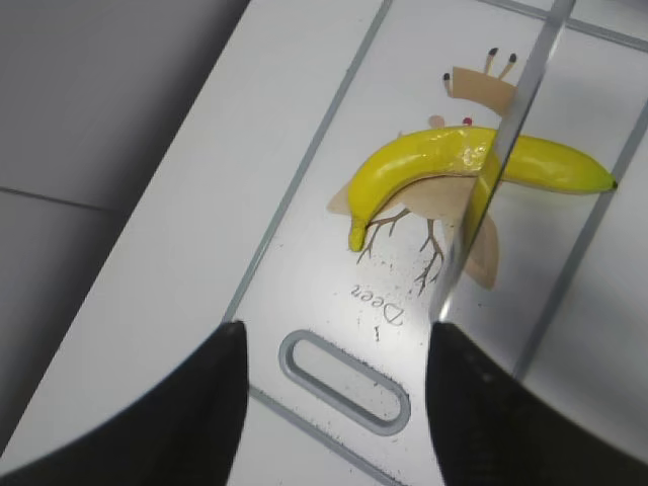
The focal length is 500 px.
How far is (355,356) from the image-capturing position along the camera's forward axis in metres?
0.386

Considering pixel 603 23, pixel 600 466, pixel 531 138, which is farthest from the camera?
pixel 603 23

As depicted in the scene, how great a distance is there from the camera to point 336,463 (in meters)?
0.385

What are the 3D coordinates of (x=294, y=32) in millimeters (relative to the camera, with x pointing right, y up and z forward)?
(-29, 171, 438)

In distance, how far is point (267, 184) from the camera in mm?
427

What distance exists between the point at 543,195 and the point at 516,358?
0.387 ft

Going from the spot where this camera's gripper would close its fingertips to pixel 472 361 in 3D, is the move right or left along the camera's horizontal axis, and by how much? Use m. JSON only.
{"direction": "right", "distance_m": 0.026}

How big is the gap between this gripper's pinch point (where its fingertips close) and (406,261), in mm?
268

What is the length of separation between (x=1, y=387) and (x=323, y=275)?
0.335 m

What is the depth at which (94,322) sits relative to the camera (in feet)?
1.510

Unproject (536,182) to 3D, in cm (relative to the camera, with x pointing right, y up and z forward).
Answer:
(14.3, 3.1, 34.1)

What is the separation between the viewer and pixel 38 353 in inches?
19.54

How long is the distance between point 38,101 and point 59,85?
0.020 meters

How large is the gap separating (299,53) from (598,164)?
9.99 inches

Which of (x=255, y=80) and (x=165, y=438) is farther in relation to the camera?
(x=255, y=80)

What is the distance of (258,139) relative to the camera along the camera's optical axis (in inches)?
17.14

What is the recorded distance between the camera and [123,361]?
1.467 feet

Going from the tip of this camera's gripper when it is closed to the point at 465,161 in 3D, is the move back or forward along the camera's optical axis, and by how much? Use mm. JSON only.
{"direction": "forward", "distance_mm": 228}

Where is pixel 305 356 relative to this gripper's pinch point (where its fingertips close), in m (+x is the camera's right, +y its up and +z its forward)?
(-0.020, -0.071, 0.280)

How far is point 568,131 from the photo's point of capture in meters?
0.365

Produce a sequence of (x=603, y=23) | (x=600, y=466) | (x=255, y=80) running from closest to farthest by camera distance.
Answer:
(x=600, y=466) → (x=603, y=23) → (x=255, y=80)

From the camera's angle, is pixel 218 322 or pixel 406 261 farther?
pixel 218 322

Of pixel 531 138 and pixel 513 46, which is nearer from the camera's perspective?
pixel 531 138

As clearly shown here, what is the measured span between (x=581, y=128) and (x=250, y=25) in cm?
29.0

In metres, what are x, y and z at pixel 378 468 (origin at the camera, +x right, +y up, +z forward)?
(0.038, -0.179, 0.374)

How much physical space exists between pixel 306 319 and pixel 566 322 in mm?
191

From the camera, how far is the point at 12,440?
473 mm
